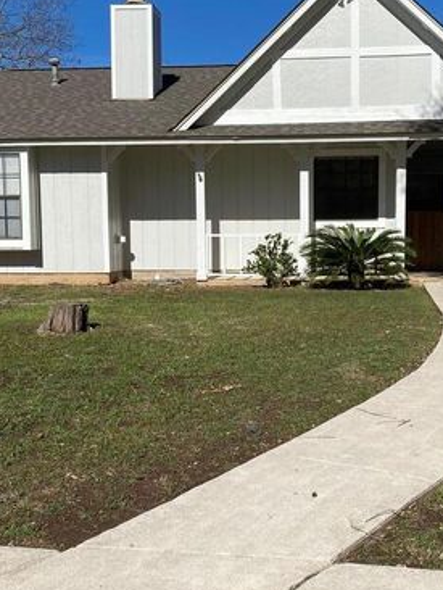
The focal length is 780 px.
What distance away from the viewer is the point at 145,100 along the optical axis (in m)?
18.4

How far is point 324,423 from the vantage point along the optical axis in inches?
222

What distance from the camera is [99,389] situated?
6801 millimetres

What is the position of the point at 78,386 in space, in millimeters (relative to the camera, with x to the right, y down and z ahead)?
(-1259, 802, 6935)

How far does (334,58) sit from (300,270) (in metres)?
4.36

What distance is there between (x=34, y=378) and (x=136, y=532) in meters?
3.75

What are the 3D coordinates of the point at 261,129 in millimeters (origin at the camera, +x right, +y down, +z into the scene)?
(816, -3323, 15741)

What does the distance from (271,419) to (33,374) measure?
274 cm

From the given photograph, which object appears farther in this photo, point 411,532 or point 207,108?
point 207,108

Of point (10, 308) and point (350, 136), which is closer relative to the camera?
point (10, 308)

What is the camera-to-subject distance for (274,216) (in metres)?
17.1

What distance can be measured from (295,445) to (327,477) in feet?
2.14

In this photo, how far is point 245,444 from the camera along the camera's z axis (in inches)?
206

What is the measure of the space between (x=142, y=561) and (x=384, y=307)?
356 inches

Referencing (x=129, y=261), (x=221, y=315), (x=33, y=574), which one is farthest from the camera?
(x=129, y=261)

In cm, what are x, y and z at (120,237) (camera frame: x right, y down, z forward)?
(-223, -126, 1737)

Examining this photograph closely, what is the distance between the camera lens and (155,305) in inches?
510

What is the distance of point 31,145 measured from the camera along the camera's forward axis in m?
16.4

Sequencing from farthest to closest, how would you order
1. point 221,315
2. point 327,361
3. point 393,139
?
point 393,139 → point 221,315 → point 327,361

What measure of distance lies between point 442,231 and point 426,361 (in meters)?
10.9

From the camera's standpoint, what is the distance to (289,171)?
17090 millimetres

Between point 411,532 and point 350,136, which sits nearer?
point 411,532

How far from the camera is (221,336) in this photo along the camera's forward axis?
31.4ft
